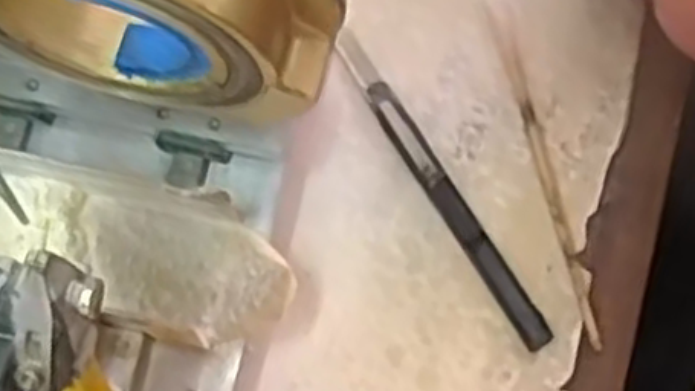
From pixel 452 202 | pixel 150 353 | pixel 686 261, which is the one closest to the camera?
pixel 150 353

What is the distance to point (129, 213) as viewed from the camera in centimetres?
40.9

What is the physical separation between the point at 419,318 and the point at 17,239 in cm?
15.9

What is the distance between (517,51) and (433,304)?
0.12m

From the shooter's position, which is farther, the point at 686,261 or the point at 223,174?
the point at 686,261

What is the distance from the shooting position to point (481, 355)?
1.347 ft

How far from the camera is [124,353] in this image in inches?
15.17

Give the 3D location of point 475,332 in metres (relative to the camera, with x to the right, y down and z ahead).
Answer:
(0.051, 0.055, 0.414)

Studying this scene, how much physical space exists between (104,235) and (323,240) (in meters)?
0.09

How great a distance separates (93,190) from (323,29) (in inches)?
5.76

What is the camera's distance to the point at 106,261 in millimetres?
404

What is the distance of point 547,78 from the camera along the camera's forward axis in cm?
44.2

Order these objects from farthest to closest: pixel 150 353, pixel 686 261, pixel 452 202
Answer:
pixel 686 261
pixel 452 202
pixel 150 353

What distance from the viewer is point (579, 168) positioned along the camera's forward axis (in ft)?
1.41

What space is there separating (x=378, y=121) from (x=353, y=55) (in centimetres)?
3.1

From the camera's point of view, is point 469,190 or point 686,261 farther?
point 686,261

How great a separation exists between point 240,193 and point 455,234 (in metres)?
0.09

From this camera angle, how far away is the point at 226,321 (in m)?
0.39

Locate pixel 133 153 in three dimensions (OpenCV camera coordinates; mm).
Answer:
(-85, -17, 418)

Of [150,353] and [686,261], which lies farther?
[686,261]

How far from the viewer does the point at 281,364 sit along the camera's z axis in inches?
16.31

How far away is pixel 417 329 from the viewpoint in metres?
0.42

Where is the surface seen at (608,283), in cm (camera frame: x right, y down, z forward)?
(10.6, 3.6, 42.2)
